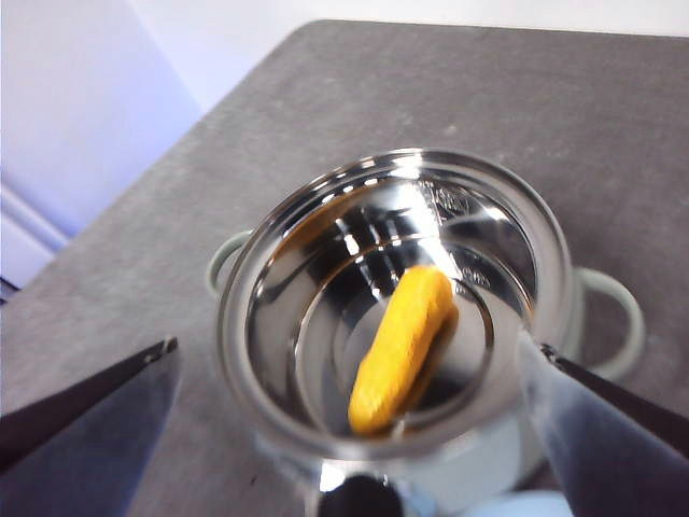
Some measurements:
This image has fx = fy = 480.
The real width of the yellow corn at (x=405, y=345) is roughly 4 cm.
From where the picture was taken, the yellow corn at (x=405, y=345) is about 35 cm away.
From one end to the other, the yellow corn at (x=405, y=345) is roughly 13 cm.
